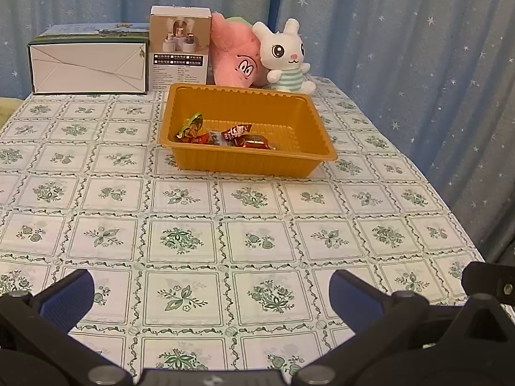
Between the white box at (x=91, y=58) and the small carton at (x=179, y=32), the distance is 20 cm.
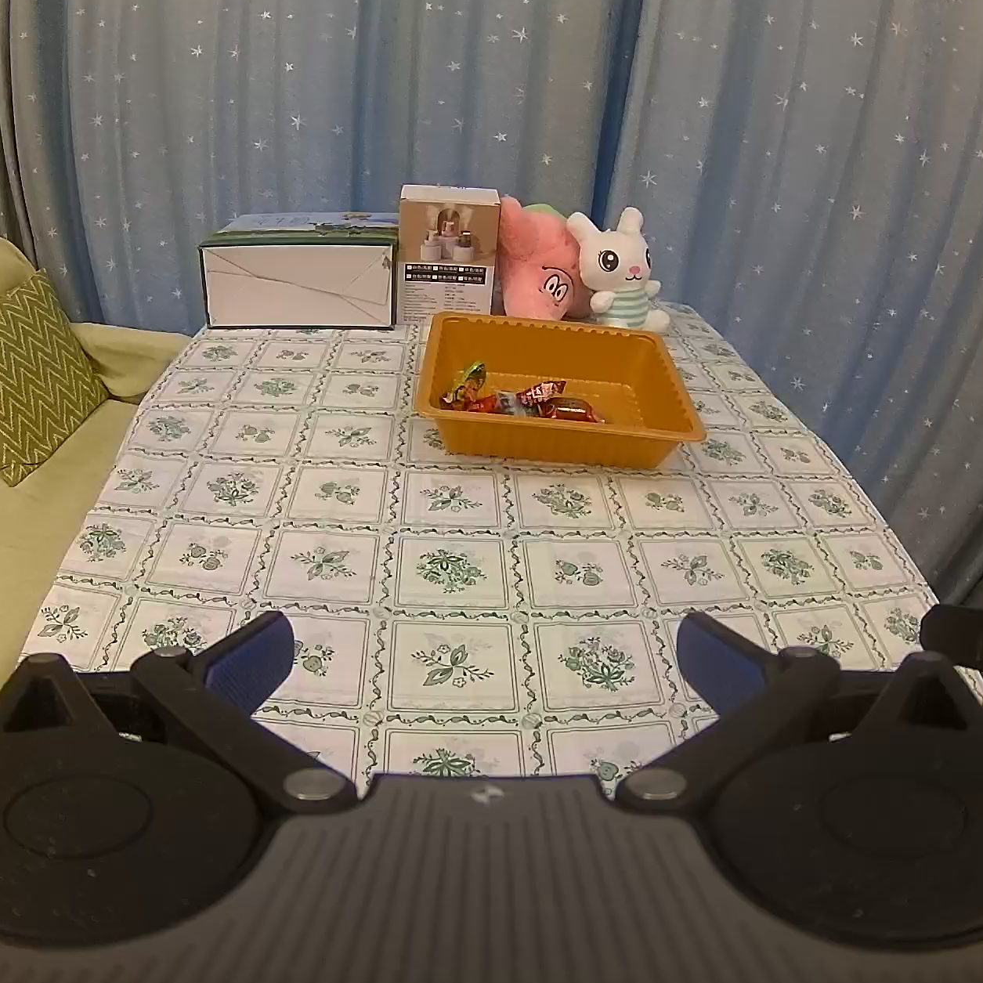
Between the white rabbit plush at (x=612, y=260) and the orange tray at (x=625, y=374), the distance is 18 cm.
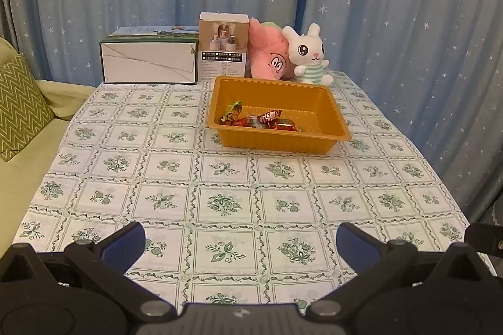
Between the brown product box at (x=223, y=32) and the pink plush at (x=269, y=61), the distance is 15 cm.
